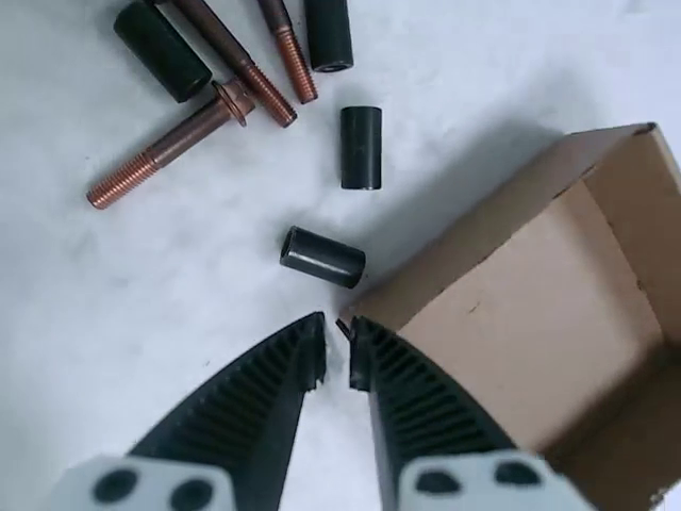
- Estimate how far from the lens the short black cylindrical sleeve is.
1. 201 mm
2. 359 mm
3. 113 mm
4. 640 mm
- 1. 201 mm
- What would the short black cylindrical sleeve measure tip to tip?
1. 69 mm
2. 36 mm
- 2. 36 mm
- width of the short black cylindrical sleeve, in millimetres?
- 17 mm
